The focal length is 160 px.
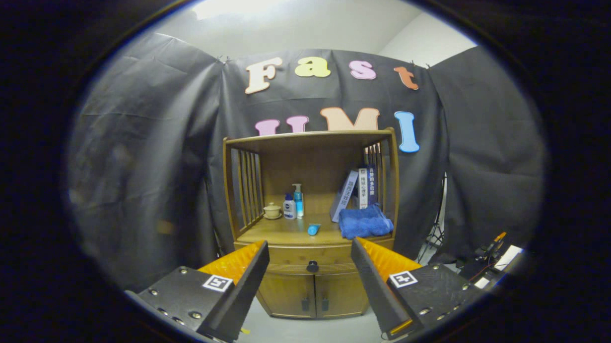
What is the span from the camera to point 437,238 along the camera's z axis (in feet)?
2.973

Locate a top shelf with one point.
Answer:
[311,139]

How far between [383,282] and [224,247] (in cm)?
104.7

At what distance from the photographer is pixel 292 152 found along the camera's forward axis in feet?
2.700

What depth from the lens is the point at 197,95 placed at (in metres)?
0.718

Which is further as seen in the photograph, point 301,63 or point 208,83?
point 301,63

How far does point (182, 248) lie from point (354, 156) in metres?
1.037

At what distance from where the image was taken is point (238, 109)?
928 millimetres

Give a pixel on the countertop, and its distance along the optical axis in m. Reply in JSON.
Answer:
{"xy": [281, 235], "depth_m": 0.524}

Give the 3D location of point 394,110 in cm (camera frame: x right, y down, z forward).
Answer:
(56.8, -46.2, 87.3)

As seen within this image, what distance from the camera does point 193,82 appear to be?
0.672m

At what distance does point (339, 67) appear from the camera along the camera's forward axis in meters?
0.909

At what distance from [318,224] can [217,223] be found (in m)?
0.620

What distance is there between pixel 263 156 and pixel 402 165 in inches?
31.71

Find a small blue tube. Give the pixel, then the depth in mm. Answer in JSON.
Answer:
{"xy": [313, 229], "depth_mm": 522}

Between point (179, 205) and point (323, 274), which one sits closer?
point (323, 274)

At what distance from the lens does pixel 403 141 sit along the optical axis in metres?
0.861

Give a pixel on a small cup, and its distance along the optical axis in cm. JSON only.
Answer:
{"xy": [272, 210], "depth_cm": 71.8}

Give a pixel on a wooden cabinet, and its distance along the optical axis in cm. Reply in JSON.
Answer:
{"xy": [311, 203], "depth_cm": 81.2}

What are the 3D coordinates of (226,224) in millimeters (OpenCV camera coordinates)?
(-467, 345, 822)

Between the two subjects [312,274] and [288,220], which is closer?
[312,274]

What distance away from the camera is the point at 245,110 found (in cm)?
93.3

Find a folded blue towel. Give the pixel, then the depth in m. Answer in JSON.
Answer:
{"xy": [365, 222], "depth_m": 0.463}
